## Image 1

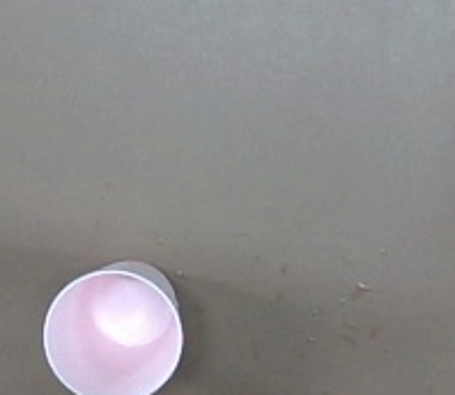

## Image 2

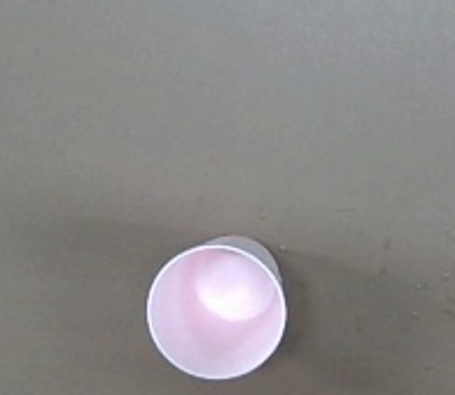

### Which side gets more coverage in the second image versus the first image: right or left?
left

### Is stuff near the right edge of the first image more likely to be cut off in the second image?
yes

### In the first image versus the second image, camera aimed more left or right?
right

